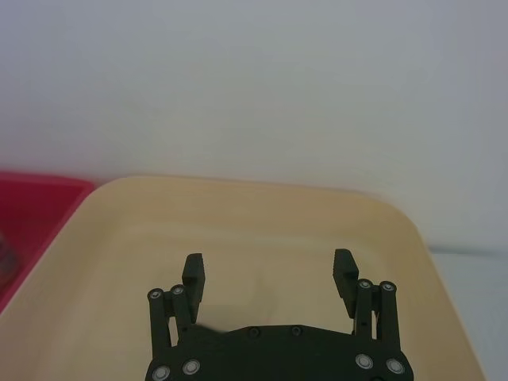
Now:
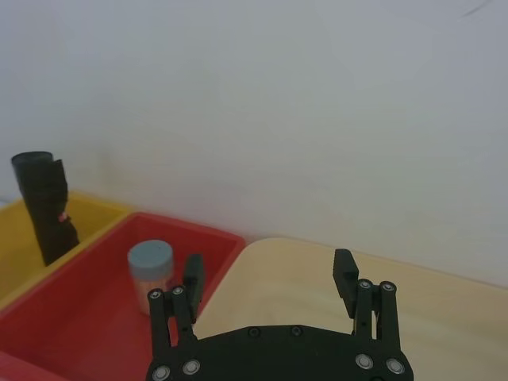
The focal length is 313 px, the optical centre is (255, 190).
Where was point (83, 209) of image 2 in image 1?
out of view
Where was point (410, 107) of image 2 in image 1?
out of view
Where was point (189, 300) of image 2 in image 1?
on the gripper
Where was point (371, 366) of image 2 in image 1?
on the gripper
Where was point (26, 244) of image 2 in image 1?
out of view
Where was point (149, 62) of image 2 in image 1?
out of view
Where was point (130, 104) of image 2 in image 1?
out of view
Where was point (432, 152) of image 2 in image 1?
[260, 33]
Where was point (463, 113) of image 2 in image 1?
out of view
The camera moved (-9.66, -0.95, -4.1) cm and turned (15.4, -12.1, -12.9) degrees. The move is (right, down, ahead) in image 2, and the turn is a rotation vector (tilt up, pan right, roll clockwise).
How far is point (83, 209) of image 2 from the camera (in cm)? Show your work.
Match in image 1: out of view, so can't triangulate
Depth by eye ≈ 49.7 cm
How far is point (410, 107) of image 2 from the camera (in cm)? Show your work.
Match in image 1: out of view, so can't triangulate
Depth by eye ≈ 29.9 cm
